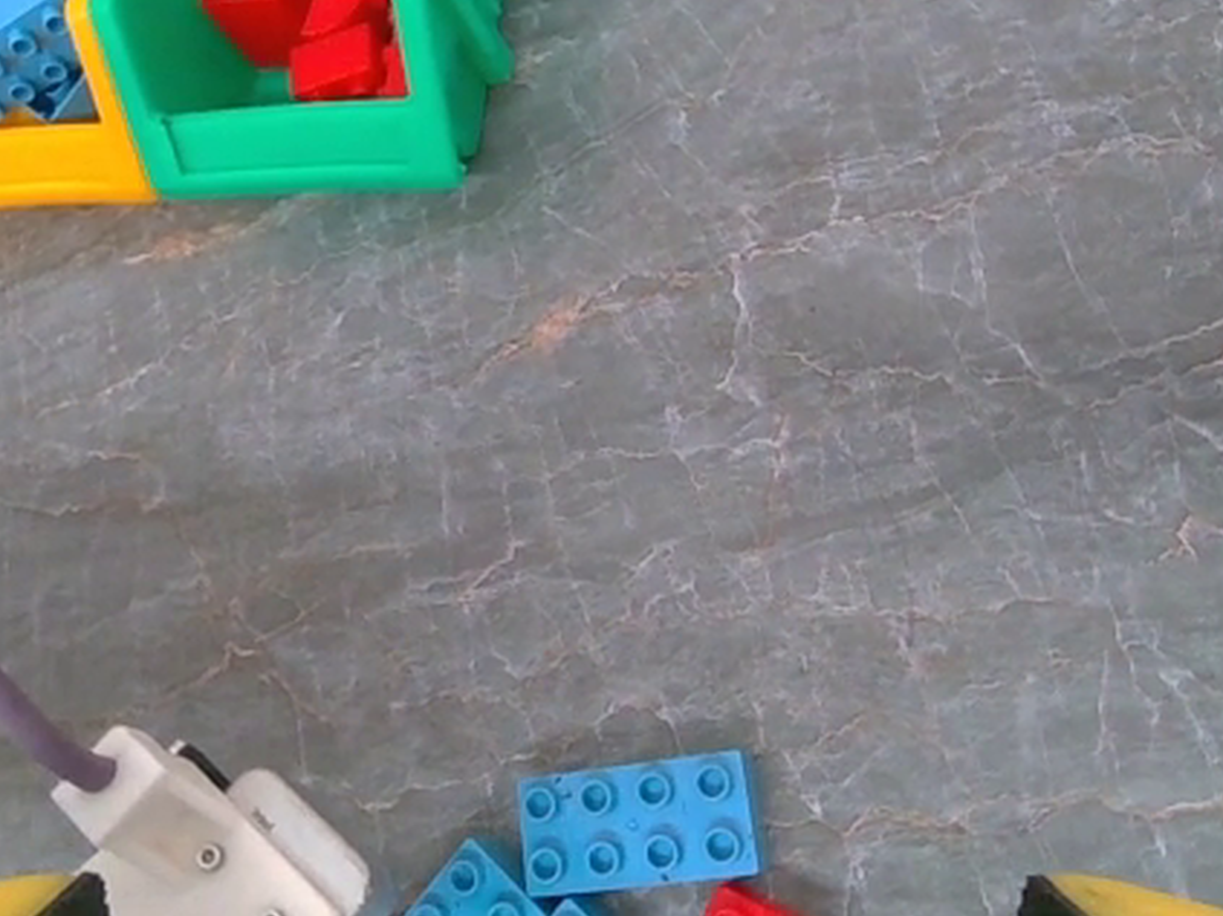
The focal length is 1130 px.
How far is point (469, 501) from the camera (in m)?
0.364
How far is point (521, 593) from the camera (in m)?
0.349
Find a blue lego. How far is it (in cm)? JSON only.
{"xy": [654, 822], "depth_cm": 29.9}
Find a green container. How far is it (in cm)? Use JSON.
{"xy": [218, 128], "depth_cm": 38.0}
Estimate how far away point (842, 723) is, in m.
0.307
